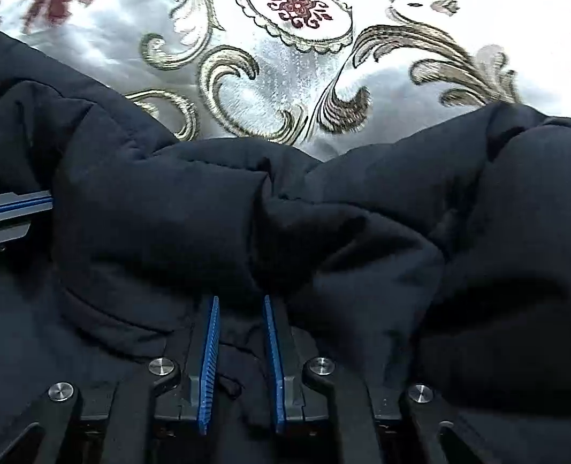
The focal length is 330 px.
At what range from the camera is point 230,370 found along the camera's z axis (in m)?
0.101

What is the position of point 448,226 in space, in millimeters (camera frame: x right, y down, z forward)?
(55, -1, 101)

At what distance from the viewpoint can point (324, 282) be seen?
10.3 cm

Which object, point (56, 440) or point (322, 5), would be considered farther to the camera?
point (322, 5)

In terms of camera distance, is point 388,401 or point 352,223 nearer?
point 388,401

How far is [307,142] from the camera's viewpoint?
0.155m

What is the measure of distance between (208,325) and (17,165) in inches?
4.84

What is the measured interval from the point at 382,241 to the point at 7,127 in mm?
173

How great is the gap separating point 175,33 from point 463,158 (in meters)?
0.149

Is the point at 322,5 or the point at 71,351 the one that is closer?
the point at 71,351

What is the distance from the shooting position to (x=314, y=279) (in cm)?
10.5

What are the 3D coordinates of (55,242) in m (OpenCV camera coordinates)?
(-0.099, 0.006, 0.118)

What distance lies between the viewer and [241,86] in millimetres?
154

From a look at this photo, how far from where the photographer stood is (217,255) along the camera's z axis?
10.5 centimetres

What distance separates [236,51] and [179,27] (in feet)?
0.116

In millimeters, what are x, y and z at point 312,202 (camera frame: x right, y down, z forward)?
(9, -9, 105)

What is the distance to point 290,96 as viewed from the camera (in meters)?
0.157

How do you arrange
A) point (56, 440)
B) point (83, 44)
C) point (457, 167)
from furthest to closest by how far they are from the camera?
point (83, 44) > point (457, 167) > point (56, 440)

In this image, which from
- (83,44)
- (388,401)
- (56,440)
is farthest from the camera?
(83,44)

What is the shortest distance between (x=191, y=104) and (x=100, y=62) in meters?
0.062

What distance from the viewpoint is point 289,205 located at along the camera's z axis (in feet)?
0.339

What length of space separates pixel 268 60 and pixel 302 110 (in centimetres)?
3.3

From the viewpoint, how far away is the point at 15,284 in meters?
0.106
